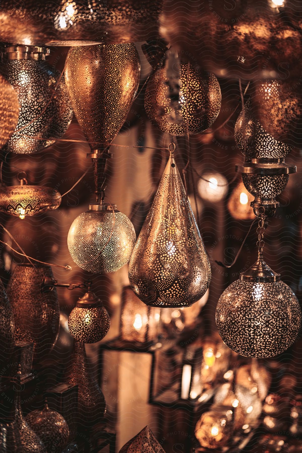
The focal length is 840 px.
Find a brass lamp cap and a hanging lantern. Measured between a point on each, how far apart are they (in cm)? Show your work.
Brass lamp cap: at (260, 272), depth ≈ 218.1 cm
Hanging lantern: at (169, 249), depth ≈ 217.6 cm
Gap across the image ≈ 24.3 cm
Depth gap = 218.1 − 217.6 = 0.5 cm
Total distance = √(gap across the image² + depth gap²) = √(24.3² + 0.5²) = 24.3 cm
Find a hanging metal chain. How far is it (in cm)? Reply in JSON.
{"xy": [261, 229], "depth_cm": 225.6}
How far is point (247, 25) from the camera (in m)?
1.88
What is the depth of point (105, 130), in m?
2.34
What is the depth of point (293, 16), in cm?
187.8
